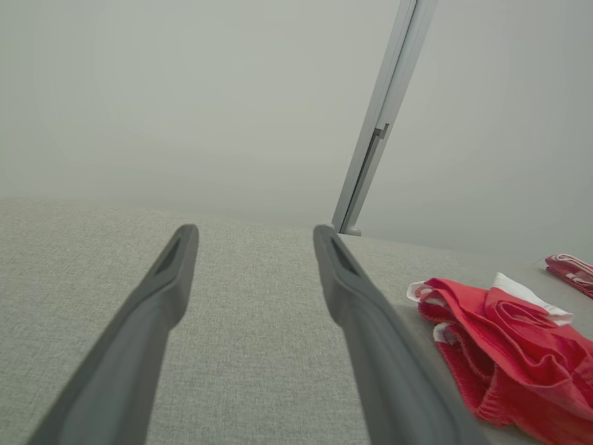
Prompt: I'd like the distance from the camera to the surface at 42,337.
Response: Approx. 0.206 m.

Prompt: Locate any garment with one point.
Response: 524,352

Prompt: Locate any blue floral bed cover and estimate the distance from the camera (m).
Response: Blue floral bed cover not visible.

